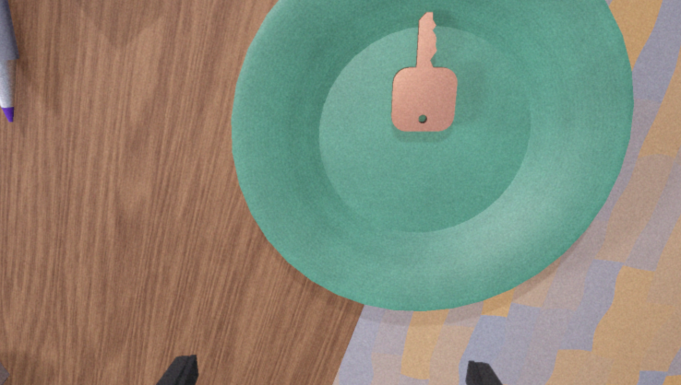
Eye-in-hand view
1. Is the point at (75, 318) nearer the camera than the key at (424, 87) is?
No.
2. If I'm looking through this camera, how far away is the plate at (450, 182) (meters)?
Around 0.225 meters.
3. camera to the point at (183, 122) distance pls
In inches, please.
Around 8.6 inches.
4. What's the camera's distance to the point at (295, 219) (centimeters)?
Around 22.1 centimeters.
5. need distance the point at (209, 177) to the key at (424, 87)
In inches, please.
Around 4.3 inches.
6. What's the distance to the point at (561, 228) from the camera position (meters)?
Around 0.221 meters.
